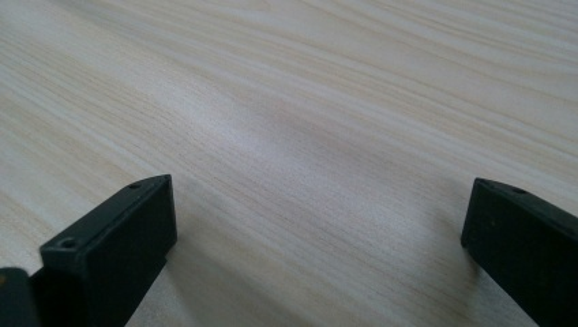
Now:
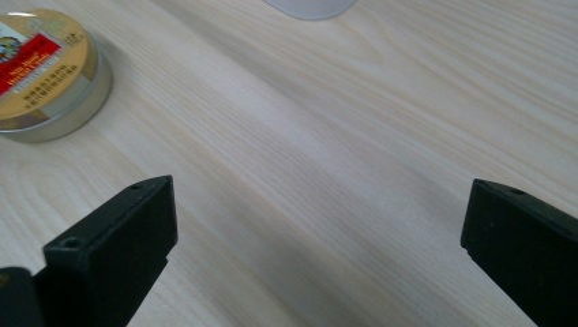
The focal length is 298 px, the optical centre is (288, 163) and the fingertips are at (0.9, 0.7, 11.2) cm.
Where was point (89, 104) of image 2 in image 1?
out of view
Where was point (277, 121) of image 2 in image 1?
[145, 82]
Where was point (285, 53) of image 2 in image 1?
[157, 11]
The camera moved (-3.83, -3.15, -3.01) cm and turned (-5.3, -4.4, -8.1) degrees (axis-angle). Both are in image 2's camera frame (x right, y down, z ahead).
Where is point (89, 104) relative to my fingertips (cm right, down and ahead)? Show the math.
Same point in image 1: out of view, so can't triangulate
Estimated depth: about 15.1 cm
Right of the camera = (x - centre x) * depth / focal length = (89 - 288) * 15.1 / 298 = -10.1 cm
Down from the camera = (y - centre y) * depth / focal length = (104 - 163) * 15.1 / 298 = -3.0 cm
Offset = (right, down, depth) - fingertips = (-10.1, -3.0, 15.1) - (0.9, 0.7, 11.2) = (-11.0, -3.7, 3.9) cm
Is that point where the fingertips would close? no
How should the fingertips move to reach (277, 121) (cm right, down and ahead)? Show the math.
Same point in image 1: (145, 82)
Lens distortion: small
With the camera's turn undone = (145, 82) rotated by (5.3, 4.4, 8.1) degrees = (183, 37)
Shift in x = 183 - 277 = -94 px
Pixels from centre = 183 - 288 = -105 px
Depth = (focal length * move right - pixels from centre * move ahead) / shift = (298 * (-3.83) - (-105) * (-3.01)) / (-94) = (-1141.34 - 316.05) / (-94) = -1457.39 / (-94) = 15.5 cm
Right of the camera = (x - centre x) * depth / focal length = (277 - 288) * 15.5 / 298 = -0.6 cm
Down from the camera = (y - centre y) * depth / focal length = (121 - 163) * 15.5 / 298 = -2.2 cm
Offset = (right, down, depth) - fingertips = (-0.6, -2.2, 15.5) - (0.9, 0.7, 11.2) = (-1.5, -2.9, 4.3) cm
Is that point where the fingertips would close? no
